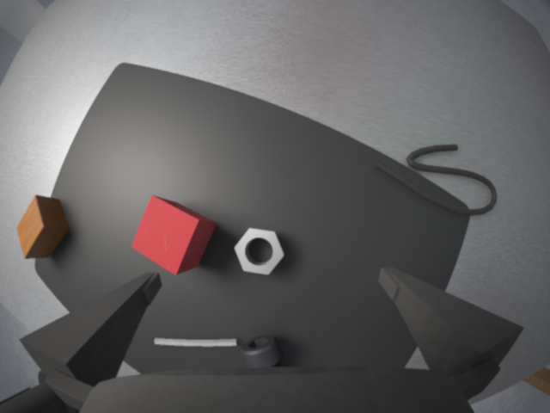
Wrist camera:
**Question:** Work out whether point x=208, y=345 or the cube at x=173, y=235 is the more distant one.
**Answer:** Point x=208, y=345.

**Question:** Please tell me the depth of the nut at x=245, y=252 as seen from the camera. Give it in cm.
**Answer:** Around 17.4 centimetres.

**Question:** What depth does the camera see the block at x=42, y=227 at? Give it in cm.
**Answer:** Around 16.0 centimetres.

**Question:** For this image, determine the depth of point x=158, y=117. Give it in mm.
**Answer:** Around 207 millimetres.

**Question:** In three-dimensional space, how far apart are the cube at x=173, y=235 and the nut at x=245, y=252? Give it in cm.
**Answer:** Around 5.5 centimetres.

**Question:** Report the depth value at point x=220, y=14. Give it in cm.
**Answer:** Around 22.1 centimetres.

